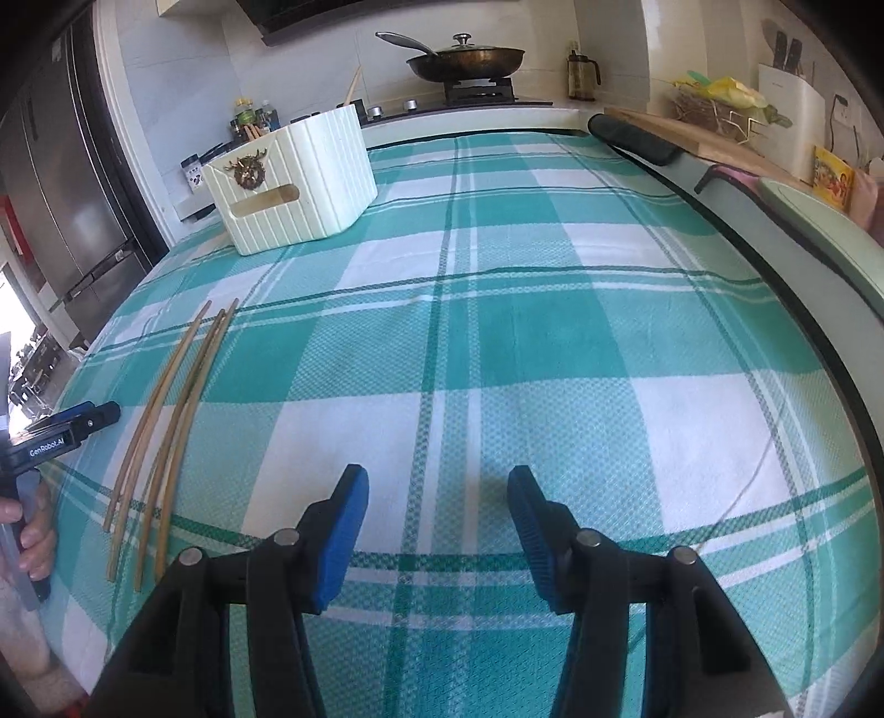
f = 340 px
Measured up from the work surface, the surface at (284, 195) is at 2 inches.
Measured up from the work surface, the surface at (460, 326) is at 0 inches.
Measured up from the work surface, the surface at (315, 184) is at 2 inches.
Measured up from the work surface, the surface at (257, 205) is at 2 inches.
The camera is 5 inches above the work surface.
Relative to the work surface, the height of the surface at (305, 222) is 1 inch.
